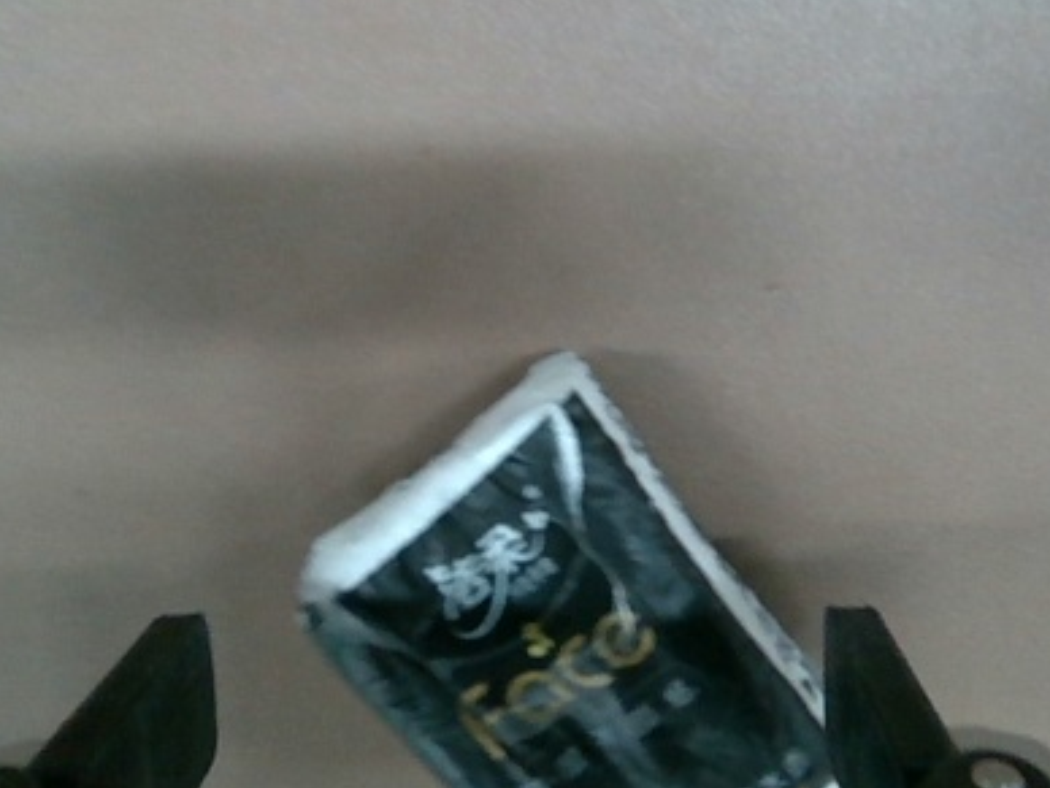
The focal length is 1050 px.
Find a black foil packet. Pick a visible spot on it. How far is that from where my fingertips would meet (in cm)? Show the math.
Where the fingertips would meet: at (519, 632), depth ≈ 16.4 cm
Black foil packet: at (531, 610), depth ≈ 16.1 cm
Ahead = object depth - fingertip depth = 16.1 - 16.4 = -0.3 cm
Right of the fingertips ≈ 0.2 cm
Down from the fingertips ≈ -0.5 cm
Distance = √(ahead² + right² + down²) = √((-0.3)² + 0.2² + (-0.5)²) = 0.6 cm
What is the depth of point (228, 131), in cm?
16.2
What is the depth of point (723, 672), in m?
0.164
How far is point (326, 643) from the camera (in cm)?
15.8
